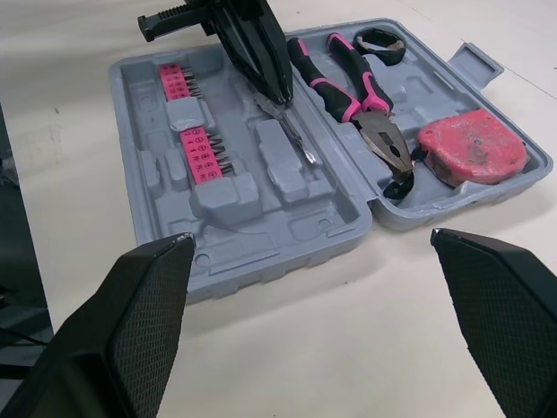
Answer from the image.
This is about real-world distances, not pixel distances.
the point at 117,82 to the point at 396,363 straight line: 24.9 centimetres
the point at 344,308 to the point at 100,202 straight line: 15.2 centimetres
the point at 68,53 to the point at 411,53 straight line: 29.1 centimetres
the point at 100,202 or the point at 411,53 in front: the point at 100,202
distance from camera to the point at 68,53: 29.9 centimetres
more distant: the point at 396,363 or the point at 407,136: the point at 407,136
